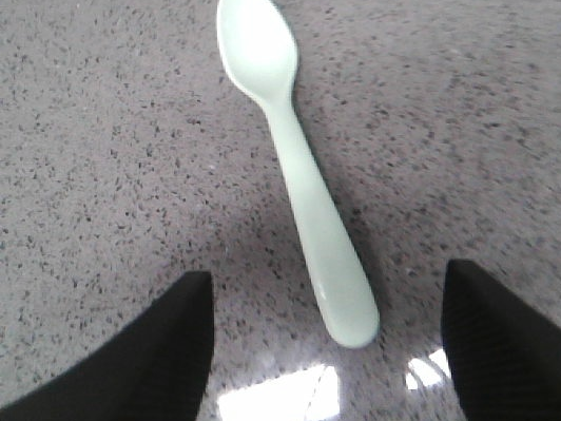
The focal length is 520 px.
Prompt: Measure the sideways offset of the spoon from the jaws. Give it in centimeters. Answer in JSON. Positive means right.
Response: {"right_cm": -2.8}

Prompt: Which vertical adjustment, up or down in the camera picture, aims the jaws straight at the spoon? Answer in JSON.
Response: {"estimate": "up"}

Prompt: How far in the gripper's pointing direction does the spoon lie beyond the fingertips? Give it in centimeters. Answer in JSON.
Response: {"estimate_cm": 13.5}

